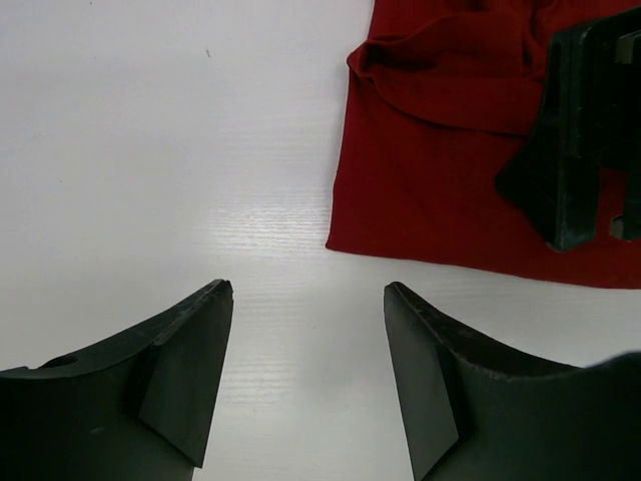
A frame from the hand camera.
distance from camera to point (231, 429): 29.7 cm
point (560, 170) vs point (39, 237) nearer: Point (560, 170)
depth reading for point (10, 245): 31.4 cm
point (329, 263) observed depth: 29.4 cm
